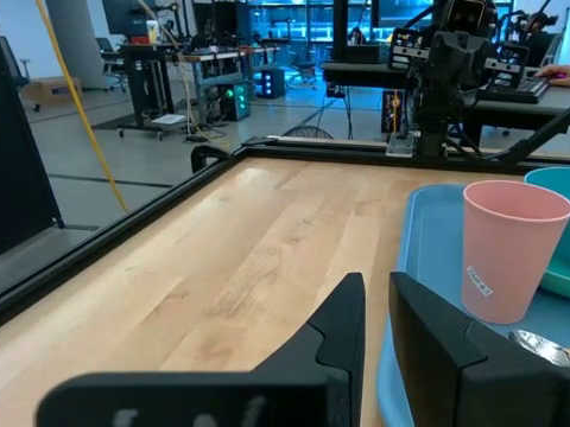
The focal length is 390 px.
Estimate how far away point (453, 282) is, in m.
0.394
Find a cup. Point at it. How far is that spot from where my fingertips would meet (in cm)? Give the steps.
Where the fingertips would meet: pixel (372, 285), depth ≈ 11.0 cm
Cup: pixel (517, 220), depth ≈ 28.2 cm
Forward = object depth - fingertip depth = 28.2 - 11.0 = 17.2 cm
Right of the fingertips ≈ 12.2 cm
Down from the fingertips ≈ -1.8 cm
Distance = √(forward² + right² + down²) = √(17.2² + 12.2² + (-1.8)²) = 21.2 cm
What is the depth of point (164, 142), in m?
3.765
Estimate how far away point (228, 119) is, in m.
4.283
